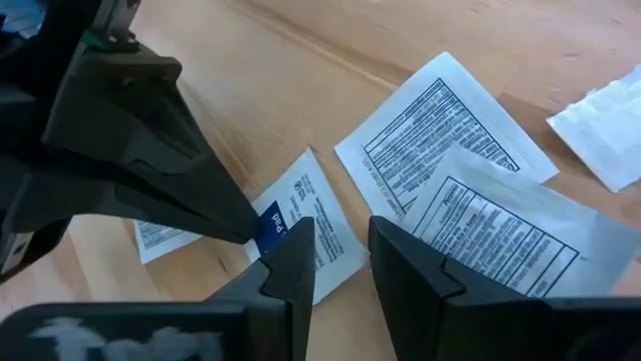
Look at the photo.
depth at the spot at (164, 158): 11.0 cm.
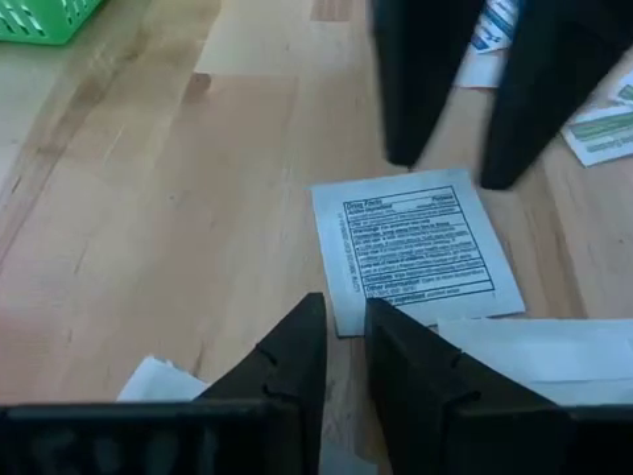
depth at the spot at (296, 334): 8.3 cm.
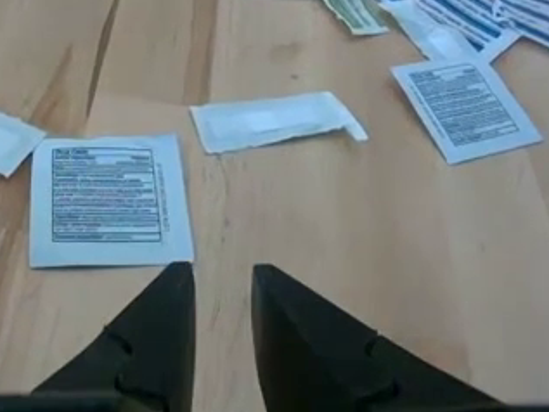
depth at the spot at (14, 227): 16.4 cm.
